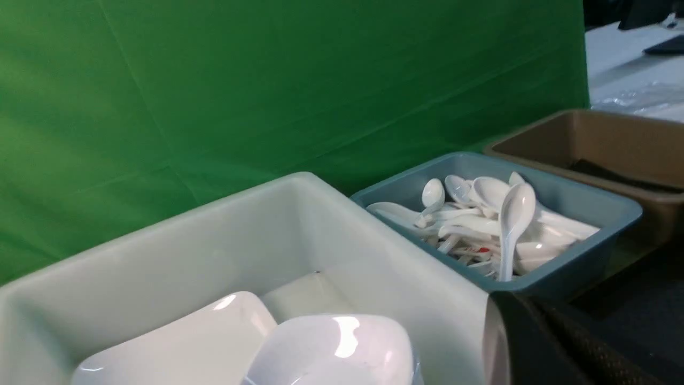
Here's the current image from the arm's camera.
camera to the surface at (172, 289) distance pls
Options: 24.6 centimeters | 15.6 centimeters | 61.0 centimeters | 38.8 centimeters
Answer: 61.0 centimeters
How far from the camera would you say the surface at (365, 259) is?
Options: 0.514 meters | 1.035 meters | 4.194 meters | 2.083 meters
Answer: 0.514 meters
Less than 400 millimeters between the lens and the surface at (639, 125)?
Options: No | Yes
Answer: No
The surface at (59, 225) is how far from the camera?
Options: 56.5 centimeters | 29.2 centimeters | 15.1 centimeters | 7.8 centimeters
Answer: 56.5 centimeters
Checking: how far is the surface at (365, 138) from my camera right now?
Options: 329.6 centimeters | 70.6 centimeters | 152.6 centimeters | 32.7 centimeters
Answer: 70.6 centimeters
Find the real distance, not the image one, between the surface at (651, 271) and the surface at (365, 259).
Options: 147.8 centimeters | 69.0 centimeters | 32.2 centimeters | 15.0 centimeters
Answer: 32.2 centimeters
